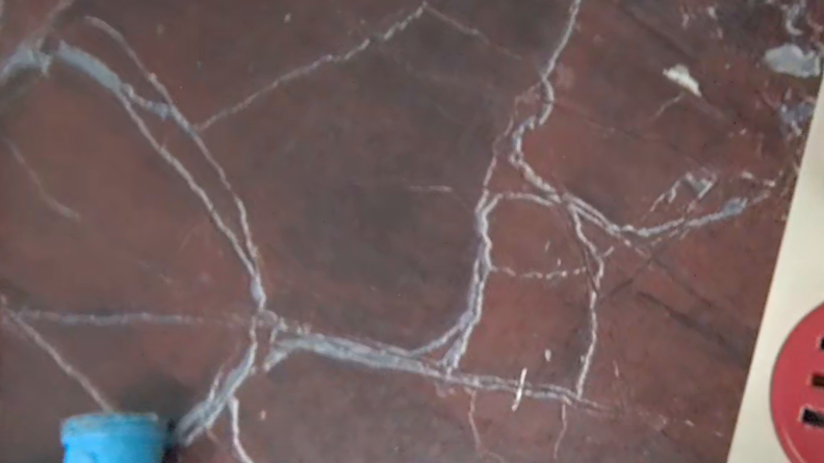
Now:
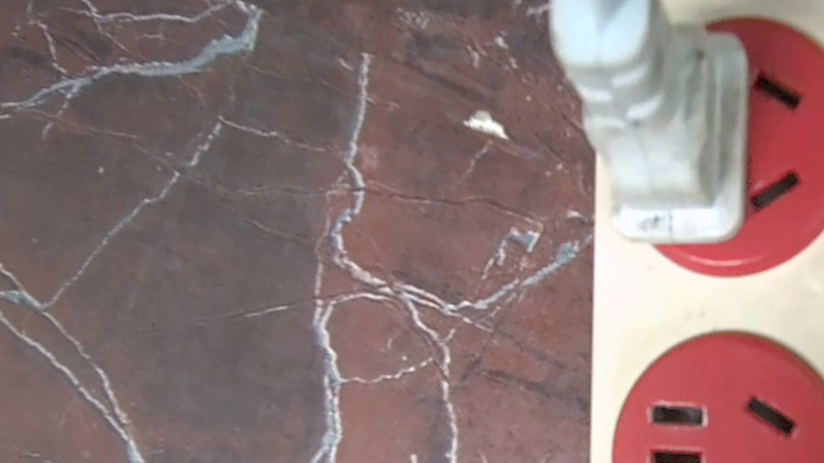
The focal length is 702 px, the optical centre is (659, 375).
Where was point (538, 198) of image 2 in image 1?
[717, 153]
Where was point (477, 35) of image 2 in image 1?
[690, 0]
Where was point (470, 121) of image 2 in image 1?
[669, 71]
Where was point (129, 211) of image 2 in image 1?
[308, 62]
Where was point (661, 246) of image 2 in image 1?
out of view
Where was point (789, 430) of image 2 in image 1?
out of view
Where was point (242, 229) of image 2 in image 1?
[423, 108]
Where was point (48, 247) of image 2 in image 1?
[211, 73]
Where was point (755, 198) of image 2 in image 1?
out of view
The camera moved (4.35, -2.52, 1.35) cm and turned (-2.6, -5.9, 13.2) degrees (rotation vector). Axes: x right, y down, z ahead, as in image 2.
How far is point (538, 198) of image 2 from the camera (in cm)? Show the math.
Same point in image 1: (717, 153)
Lens distortion: small, but non-square pixels can throw off triangulation
Depth by eye ≈ 14.8 cm
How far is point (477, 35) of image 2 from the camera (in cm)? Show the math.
Same point in image 1: (690, 0)
Lens distortion: small, but non-square pixels can throw off triangulation
Depth by eye ≈ 15.1 cm
